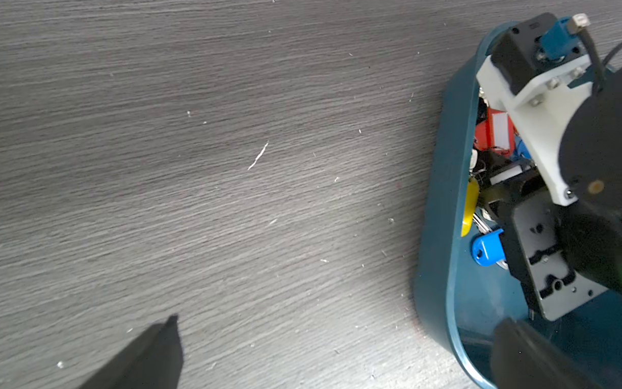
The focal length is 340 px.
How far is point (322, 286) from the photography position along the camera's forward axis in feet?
0.836

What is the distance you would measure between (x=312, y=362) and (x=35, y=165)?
0.214m

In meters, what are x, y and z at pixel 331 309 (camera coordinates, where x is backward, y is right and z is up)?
(-0.255, 0.016, -0.075)

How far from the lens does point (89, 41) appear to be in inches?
9.20

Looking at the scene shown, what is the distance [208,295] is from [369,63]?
20.9cm

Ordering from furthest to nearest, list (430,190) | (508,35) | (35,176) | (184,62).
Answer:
(430,190) → (184,62) → (35,176) → (508,35)

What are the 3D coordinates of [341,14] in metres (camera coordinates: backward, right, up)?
(-0.281, 0.027, 0.147)

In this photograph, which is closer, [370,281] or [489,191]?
[489,191]

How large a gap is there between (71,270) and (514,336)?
0.775ft

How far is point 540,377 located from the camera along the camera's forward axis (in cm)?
7.8

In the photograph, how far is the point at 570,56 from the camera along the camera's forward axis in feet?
0.548

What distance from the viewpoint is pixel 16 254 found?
215mm

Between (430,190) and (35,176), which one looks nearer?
(35,176)

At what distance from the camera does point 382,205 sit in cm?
27.2

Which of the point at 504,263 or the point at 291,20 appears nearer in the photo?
the point at 291,20

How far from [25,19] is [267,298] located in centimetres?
23.9

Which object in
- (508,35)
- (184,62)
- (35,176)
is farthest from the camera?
(184,62)

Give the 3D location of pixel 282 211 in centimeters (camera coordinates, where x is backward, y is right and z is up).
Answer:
(-25.3, -1.9, -1.0)

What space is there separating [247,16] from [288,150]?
0.350 ft

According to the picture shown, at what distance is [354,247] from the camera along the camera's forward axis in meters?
0.263

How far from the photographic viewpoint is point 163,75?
0.243 m

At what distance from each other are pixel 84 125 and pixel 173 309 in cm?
12.6

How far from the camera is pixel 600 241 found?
159 millimetres
